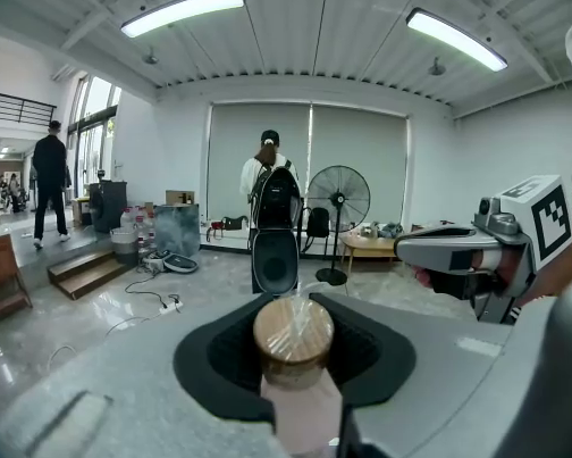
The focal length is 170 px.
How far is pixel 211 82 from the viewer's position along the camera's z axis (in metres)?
2.054

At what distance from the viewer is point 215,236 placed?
2.732 metres

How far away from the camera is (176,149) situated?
2.400 m

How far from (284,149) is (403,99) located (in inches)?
85.47

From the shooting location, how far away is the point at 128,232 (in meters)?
1.815

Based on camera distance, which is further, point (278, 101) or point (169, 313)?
point (278, 101)

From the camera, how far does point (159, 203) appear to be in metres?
2.636

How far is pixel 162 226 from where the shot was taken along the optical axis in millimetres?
2212

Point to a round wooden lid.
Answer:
(293, 339)

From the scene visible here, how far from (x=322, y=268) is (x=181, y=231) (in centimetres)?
209.2

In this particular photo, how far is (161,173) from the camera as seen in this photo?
8.211ft

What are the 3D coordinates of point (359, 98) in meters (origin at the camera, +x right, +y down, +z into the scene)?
(1.146, -2.012, 2.104)

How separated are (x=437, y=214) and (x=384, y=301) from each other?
204.4 cm

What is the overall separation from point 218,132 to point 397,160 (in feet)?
10.189

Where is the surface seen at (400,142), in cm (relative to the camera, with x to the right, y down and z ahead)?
(198.0, -145.8, 241.3)

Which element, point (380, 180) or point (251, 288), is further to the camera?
point (380, 180)

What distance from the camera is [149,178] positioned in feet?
8.319
